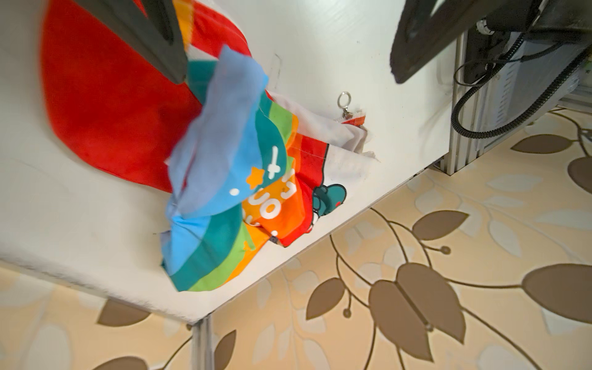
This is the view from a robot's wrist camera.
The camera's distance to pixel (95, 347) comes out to 12.7 inches.
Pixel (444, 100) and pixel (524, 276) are 12.0 inches apart.
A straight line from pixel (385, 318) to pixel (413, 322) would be 1.8 inches long.
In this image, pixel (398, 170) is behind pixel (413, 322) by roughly 2.3 inches.
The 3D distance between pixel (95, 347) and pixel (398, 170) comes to 23.6 inches.
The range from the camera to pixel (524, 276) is 13.6 inches.
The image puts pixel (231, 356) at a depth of 18.2 inches.
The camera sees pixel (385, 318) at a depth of 15.2 inches.
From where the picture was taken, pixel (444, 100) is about 14.3 inches away.
